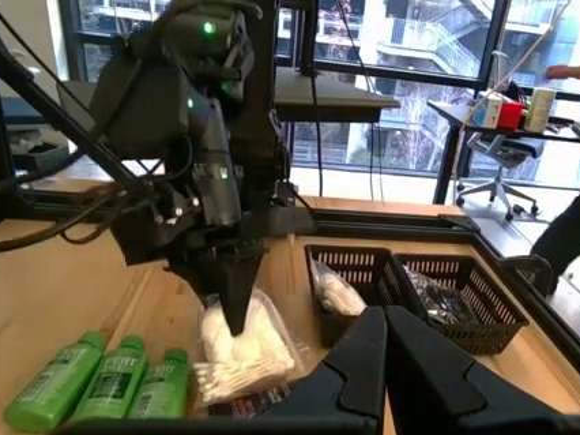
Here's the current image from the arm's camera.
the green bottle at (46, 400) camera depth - 33.6 cm.
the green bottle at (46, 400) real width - 3.9 cm.
